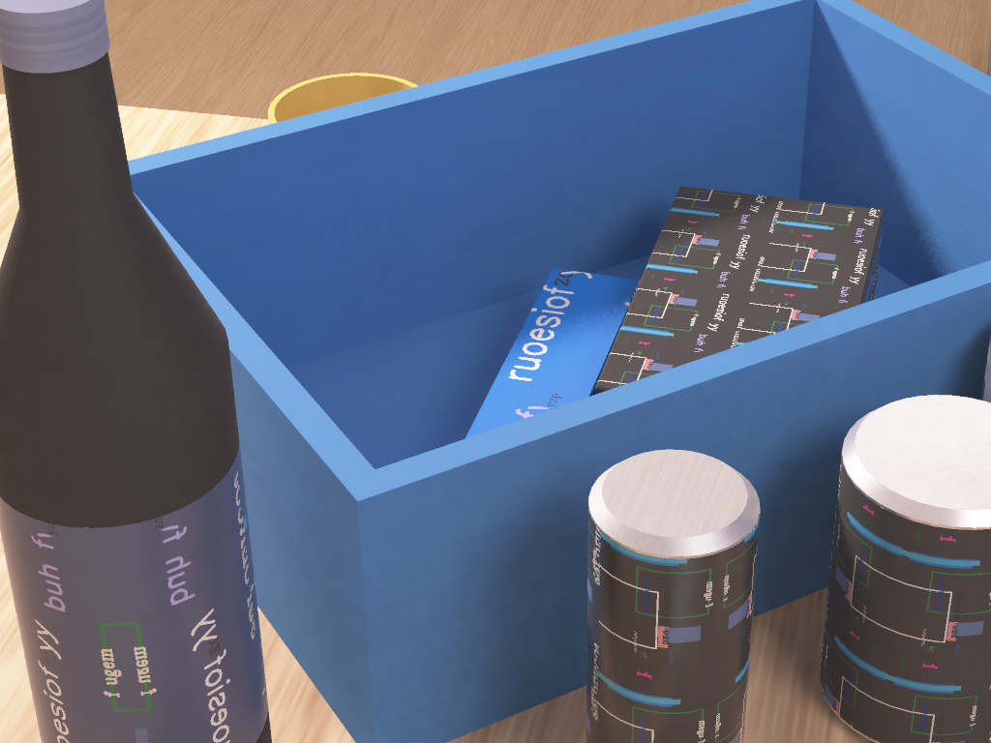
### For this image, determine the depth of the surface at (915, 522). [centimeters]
65.0

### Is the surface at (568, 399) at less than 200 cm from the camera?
yes

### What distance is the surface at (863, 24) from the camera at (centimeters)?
93.9

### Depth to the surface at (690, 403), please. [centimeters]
69.5

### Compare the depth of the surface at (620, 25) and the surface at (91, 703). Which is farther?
surface at (620, 25)

